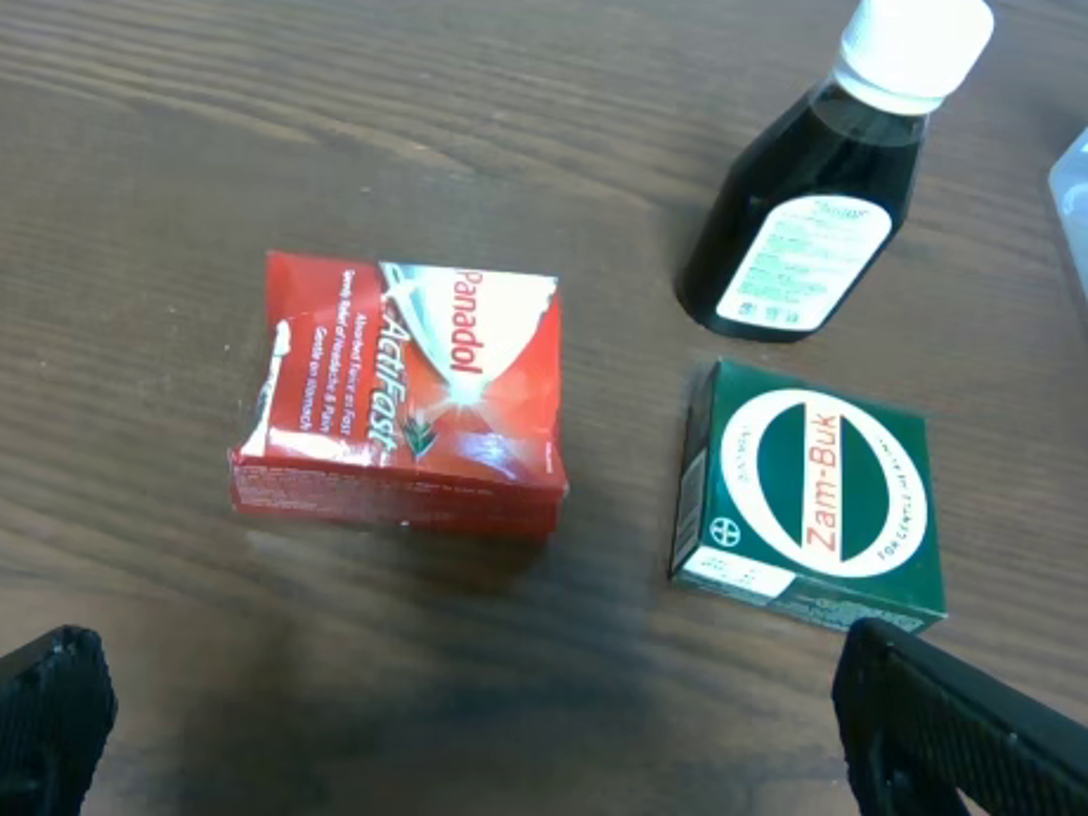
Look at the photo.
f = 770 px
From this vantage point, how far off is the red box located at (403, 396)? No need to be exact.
197 millimetres.
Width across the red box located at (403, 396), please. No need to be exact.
77 millimetres.
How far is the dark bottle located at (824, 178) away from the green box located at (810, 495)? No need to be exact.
85 millimetres.
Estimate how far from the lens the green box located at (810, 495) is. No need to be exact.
200 millimetres.
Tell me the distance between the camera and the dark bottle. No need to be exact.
206 millimetres.
